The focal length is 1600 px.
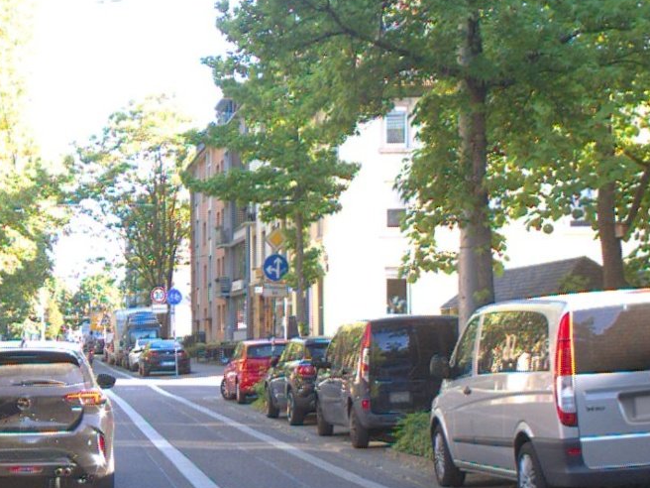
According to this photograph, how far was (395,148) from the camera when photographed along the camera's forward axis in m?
59.7

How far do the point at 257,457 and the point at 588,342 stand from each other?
7.58 metres

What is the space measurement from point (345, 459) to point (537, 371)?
24.1 ft

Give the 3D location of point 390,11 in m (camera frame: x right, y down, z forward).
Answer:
(0.71, -2.45, 18.23)

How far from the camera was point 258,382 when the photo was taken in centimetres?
3564

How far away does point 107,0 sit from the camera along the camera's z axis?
21.9 m

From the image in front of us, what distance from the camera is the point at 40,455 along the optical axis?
14.0 m

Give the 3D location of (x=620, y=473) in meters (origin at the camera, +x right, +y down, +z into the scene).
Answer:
(2.42, 1.81, 13.61)

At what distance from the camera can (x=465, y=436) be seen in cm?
1670

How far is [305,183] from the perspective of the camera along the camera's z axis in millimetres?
35280

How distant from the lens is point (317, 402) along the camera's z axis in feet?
87.3

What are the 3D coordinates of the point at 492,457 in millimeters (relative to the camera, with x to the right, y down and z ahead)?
(1611, 1975, 15811)

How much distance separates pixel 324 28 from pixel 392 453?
17.5ft

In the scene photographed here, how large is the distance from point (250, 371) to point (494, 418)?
873 inches

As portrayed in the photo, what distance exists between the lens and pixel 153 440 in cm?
2332

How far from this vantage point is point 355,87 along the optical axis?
65.6 ft
